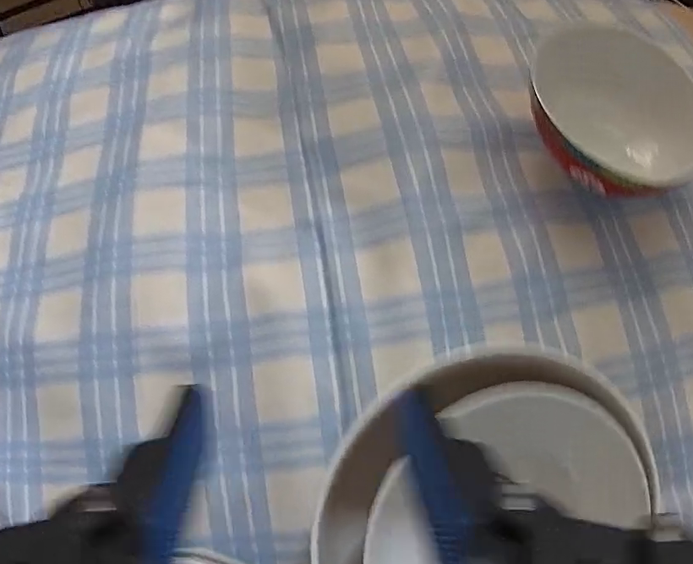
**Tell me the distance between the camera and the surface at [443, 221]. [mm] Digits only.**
266

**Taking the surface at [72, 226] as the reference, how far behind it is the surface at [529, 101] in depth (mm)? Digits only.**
41

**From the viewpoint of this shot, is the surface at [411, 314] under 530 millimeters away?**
yes

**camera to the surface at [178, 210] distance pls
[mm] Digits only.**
266

